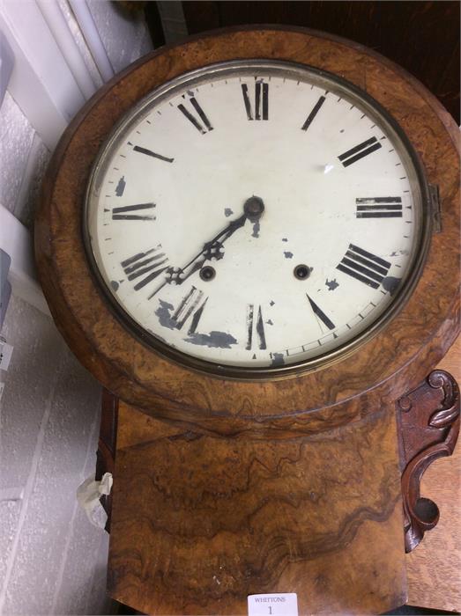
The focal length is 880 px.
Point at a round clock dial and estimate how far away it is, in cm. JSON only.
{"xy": [256, 216], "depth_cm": 79.6}
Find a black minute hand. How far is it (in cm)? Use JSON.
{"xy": [219, 238], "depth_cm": 79.4}
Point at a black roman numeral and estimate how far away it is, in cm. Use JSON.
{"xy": [364, 266], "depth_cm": 77.4}
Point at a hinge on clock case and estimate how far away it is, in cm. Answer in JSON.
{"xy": [435, 208], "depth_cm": 77.5}
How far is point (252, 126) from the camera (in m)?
0.819
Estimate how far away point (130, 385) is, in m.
0.762
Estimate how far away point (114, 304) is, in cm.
77.0
